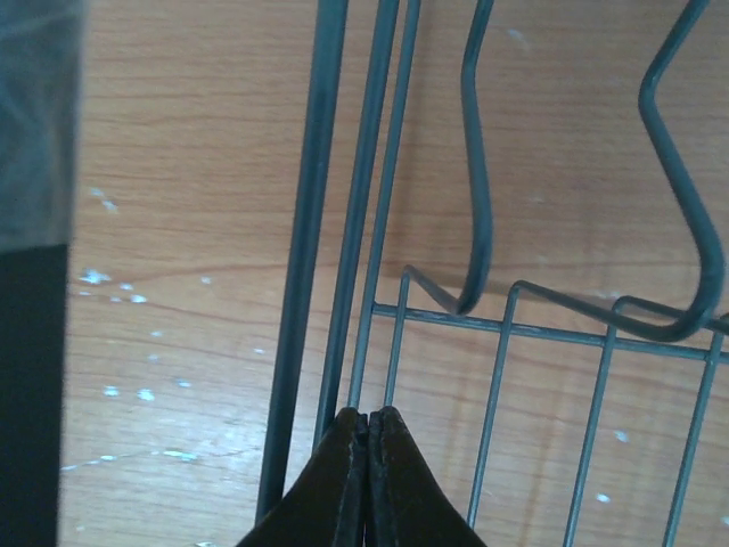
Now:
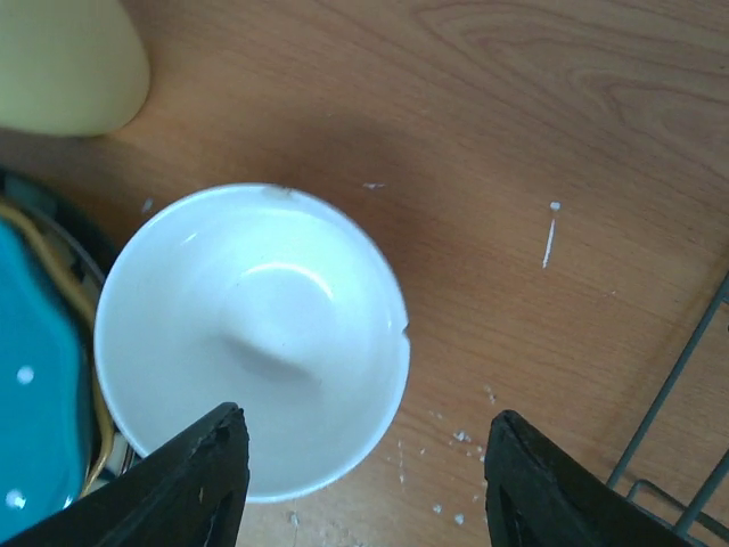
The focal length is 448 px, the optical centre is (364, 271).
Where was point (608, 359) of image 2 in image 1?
[251, 72]
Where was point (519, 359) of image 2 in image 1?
[120, 128]
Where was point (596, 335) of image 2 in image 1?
[216, 41]
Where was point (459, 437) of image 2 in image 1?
[91, 278]
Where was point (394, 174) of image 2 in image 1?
out of view
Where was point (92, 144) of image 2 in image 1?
out of view
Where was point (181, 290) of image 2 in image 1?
out of view
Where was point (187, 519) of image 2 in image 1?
on the gripper
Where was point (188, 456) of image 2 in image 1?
on the gripper
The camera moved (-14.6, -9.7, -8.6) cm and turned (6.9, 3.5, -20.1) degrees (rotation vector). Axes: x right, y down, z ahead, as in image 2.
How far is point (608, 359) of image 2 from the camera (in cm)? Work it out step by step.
In image 1: (251, 72)
Lens distortion: small
Corrected for the turn = (251, 72) rotated by (-6.9, -3.5, 20.1) degrees = (292, 101)
Parallax in x = 292 - 608 = -316 px
Pixels from centre = 292 - 364 = -72 px
Depth = (focal length * move right - pixels from centre * move ahead) / parallax = (448 * (-14.6) - (-72) * (-8.6)) / (-316) = (-6540.8 - 619.2) / (-316) = -7160 / (-316) = 22.7 cm
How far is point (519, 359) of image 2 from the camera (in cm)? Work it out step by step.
In image 1: (120, 128)
Lens distortion: small
Corrected for the turn = (120, 128) rotated by (-6.9, -3.5, 20.1) degrees = (150, 103)
Parallax in x = 150 - 519 = -369 px
Pixels from centre = 150 - 364 = -214 px
Depth = (focal length * move right - pixels from centre * move ahead) / parallax = (448 * (-14.6) - (-214) * (-8.6)) / (-369) = (-6540.8 - 1840.4) / (-369) = -8381.2 / (-369) = 22.7 cm
